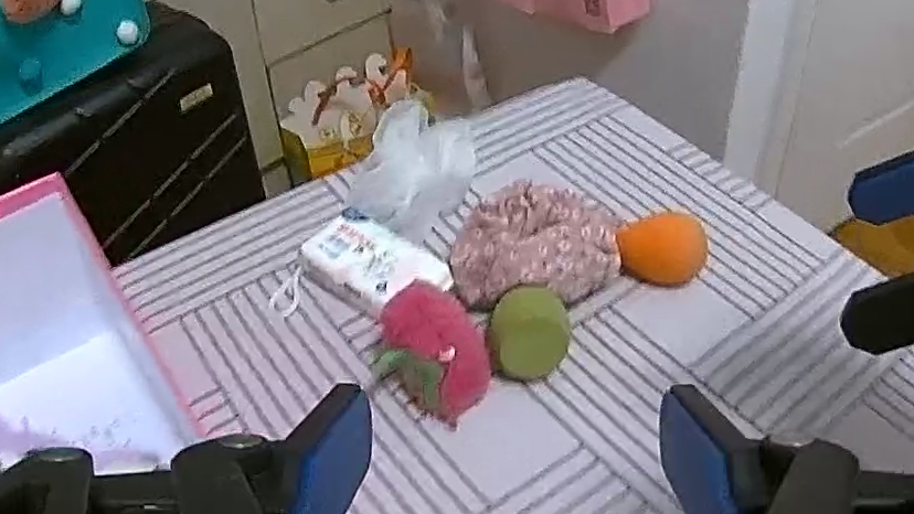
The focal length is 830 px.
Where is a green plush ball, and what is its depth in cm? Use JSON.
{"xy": [529, 332], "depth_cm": 39.4}
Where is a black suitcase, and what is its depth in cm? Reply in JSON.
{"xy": [135, 131], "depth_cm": 90.2}
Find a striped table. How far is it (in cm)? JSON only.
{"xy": [554, 501], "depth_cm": 35.5}
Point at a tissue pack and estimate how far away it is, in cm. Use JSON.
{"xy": [372, 269], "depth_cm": 43.8}
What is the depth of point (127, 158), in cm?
90.7
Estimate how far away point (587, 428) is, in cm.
38.7
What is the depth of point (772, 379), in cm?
40.7
